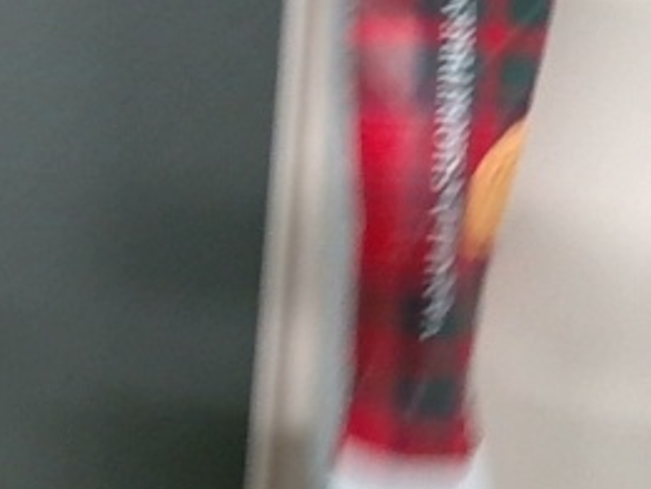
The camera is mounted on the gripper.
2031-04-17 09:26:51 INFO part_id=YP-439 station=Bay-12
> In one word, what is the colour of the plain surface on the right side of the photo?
Beige
> Range to point (205, 258)?
0.300 metres
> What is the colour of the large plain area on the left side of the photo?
Dark grey
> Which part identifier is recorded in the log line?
The recorded part identifier is YP-439.
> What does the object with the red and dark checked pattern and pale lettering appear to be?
A package of shortbread
